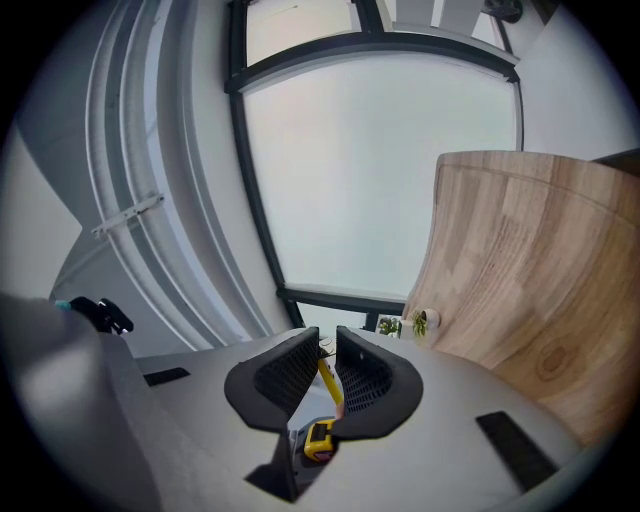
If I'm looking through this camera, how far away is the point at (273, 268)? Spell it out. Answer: one hundred twenty-nine centimetres
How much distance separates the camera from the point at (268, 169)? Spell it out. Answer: eighty-eight centimetres
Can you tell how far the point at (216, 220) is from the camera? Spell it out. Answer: seventy-seven centimetres
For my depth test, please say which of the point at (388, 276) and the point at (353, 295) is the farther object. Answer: the point at (353, 295)
